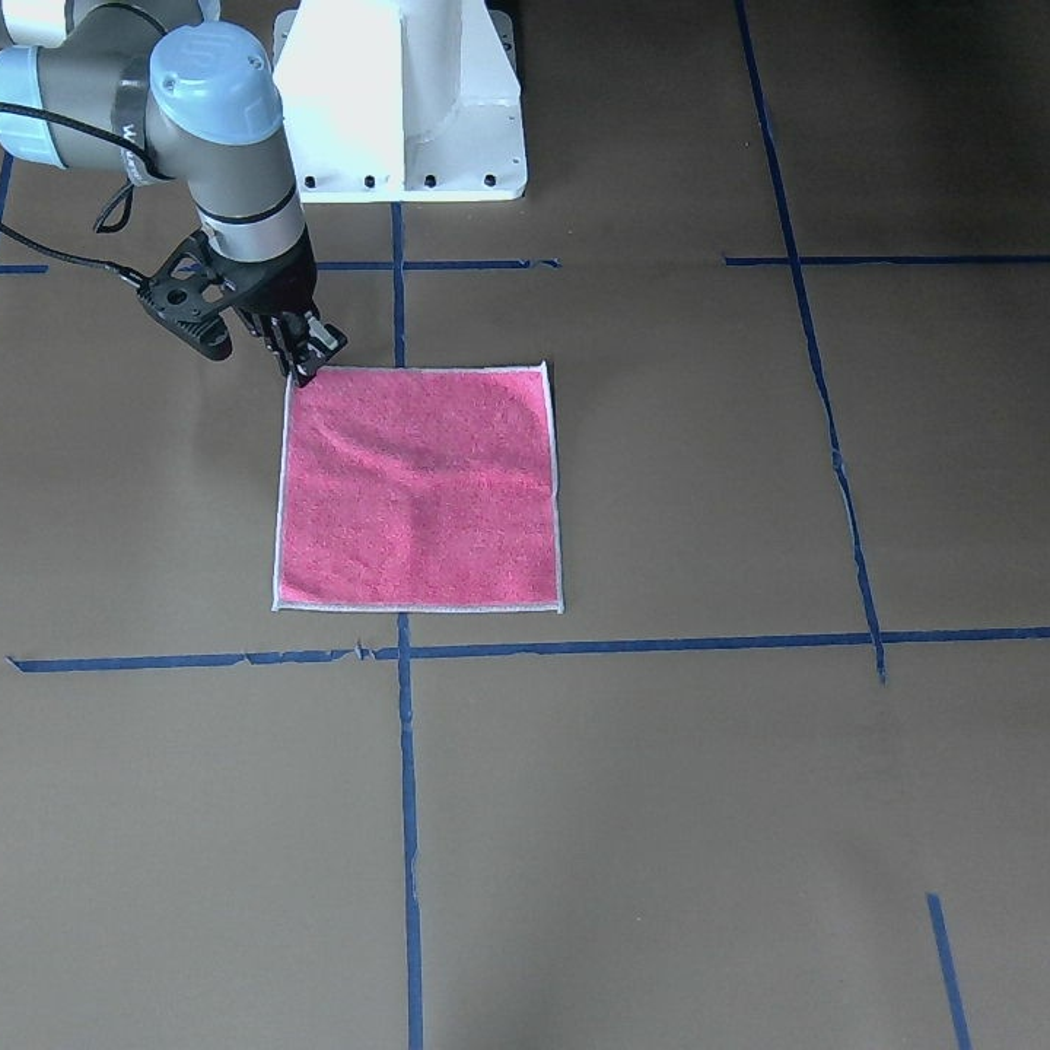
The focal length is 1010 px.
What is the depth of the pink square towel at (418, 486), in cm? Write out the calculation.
Real size ≈ 24.6 cm
Opposite edges: (279, 486), (556, 487)
Apparent size = √((556 − 279)² + (487 − 486)²) = 277 px
Distance = focal length × real size / apparent size = 1010 × 24.6 / 277 = 89.7 cm
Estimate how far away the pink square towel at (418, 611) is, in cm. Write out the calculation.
Real size ≈ 24.3 cm
Opposite edges: (274, 611), (563, 611)
Apparent size = 563 − 274 = 289 px
Distance = focal length × real size / apparent size = 1010 × 24.3 / 289 = 84.9 cm
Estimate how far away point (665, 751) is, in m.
0.811
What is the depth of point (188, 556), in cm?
86.3
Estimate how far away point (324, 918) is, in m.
0.750
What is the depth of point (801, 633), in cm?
85.5
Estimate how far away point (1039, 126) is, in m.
1.118
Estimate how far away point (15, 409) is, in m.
0.914
